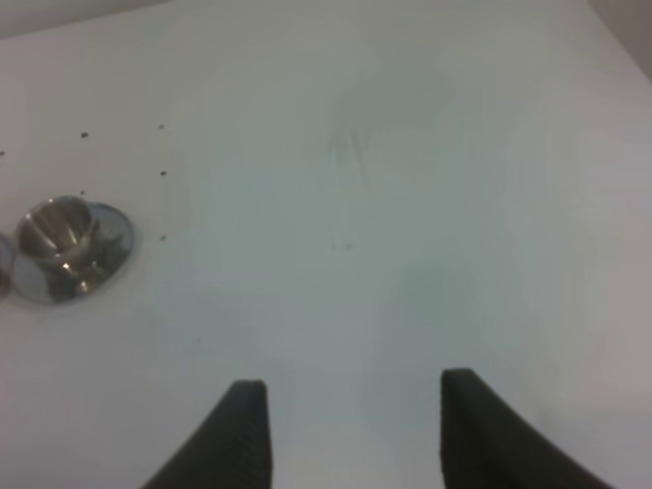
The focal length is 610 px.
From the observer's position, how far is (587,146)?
1.183 feet

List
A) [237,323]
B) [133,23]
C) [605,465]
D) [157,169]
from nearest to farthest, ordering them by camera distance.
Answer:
[605,465] < [237,323] < [157,169] < [133,23]

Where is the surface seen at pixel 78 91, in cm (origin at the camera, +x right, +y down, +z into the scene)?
(-17.8, -11.5, 45.1)

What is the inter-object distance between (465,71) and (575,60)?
7.2cm

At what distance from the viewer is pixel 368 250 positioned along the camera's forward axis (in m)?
0.33

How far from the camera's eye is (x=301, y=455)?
263 millimetres

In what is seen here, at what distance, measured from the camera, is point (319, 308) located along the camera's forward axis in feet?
1.01

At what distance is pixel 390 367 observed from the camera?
0.28 m

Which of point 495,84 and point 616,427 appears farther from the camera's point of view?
point 495,84

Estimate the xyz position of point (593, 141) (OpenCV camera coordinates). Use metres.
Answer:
(0.158, -0.063, 0.362)

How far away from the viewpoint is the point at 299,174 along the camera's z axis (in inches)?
14.61

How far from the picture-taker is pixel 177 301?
322 millimetres

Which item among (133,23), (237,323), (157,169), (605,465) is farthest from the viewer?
(133,23)

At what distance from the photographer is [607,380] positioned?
270 mm

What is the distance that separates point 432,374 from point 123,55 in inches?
13.74

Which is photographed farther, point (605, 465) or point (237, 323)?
point (237, 323)

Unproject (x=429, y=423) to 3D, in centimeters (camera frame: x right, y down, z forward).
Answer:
(4.6, 7.5, 26.6)

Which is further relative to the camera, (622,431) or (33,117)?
(33,117)

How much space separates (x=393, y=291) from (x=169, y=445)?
128mm

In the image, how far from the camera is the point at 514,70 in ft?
1.35

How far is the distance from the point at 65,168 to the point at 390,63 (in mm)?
229

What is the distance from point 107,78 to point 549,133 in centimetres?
31.3

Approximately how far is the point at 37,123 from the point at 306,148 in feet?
0.64
